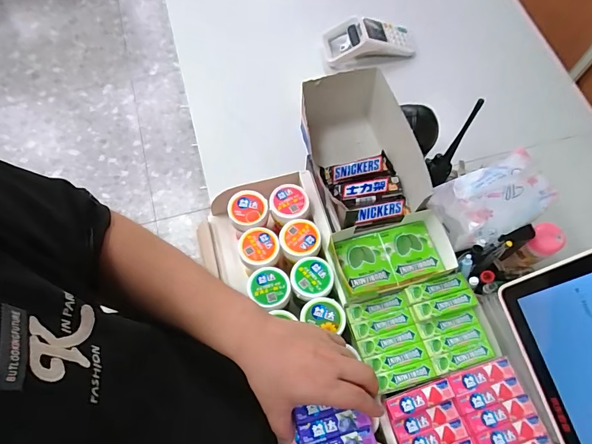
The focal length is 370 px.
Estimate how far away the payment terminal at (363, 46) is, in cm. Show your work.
Endpoints: (323, 50), (411, 36)
Physical size ≈ 17.2 cm
Apparent size = √((411 − 323)² + (50 − 36)²) = 89 px
Depth = focal length × physical size / apparent size = 370 × 17.2 / 89 = 71.5 cm
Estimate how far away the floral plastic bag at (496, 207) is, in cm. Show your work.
Endpoints: (443, 225), (544, 177)
Physical size ≈ 14.0 cm
Apparent size = √((544 − 443)² + (225 − 177)²) = 112 px
Depth = focal length × physical size / apparent size = 370 × 14.0 / 112 = 46.2 cm
